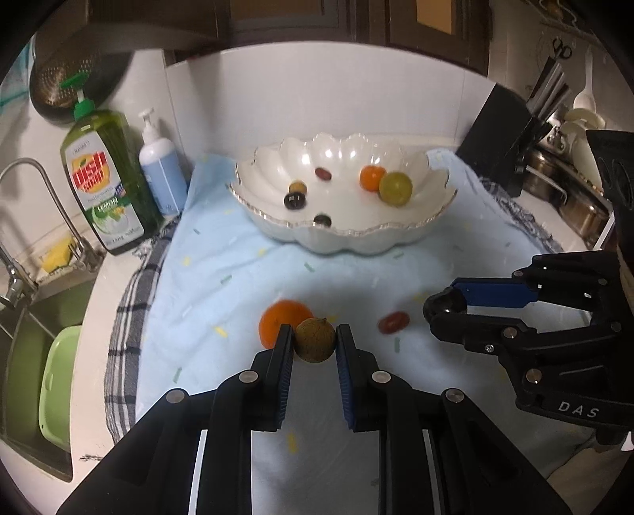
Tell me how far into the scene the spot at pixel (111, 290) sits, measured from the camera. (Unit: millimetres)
247 mm

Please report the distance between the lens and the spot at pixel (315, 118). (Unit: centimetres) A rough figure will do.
37 cm

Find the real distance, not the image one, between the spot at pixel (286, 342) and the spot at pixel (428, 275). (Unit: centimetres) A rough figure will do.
20 cm

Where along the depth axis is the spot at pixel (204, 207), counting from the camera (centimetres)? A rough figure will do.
35 cm

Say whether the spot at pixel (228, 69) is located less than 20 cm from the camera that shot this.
Nope

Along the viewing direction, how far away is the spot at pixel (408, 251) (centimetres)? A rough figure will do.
27 cm

